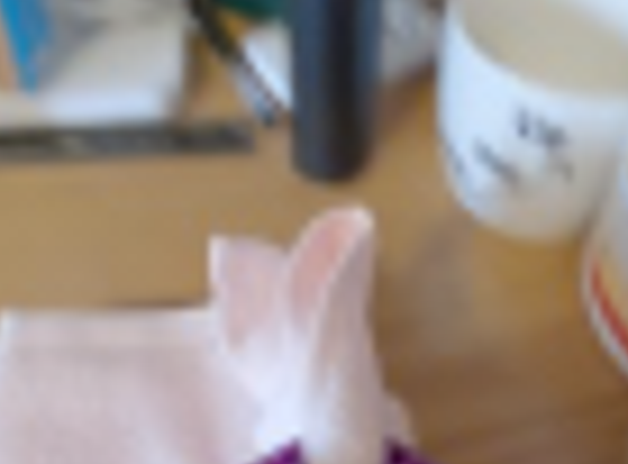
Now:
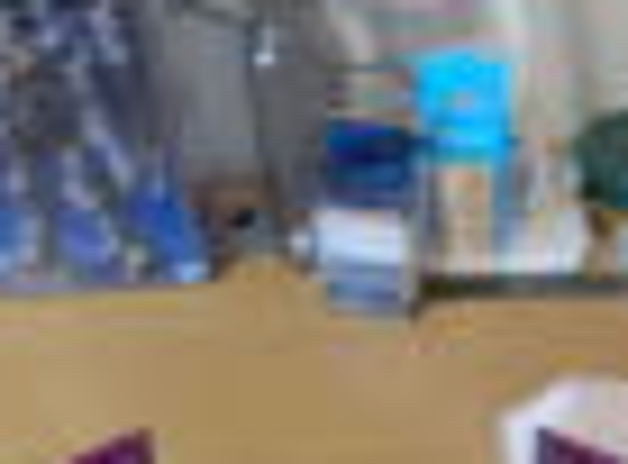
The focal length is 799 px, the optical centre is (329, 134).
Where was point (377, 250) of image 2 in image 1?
out of view
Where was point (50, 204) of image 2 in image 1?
out of view
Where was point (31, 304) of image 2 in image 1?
out of view
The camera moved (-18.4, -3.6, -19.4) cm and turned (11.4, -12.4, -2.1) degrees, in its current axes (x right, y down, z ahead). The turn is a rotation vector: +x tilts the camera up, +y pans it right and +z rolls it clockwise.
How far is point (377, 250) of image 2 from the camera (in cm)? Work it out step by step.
Same point in image 1: out of view, so can't triangulate
Depth ~ 53.6 cm
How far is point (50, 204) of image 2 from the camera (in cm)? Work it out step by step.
Same point in image 1: out of view, so can't triangulate
Depth ~ 56.4 cm
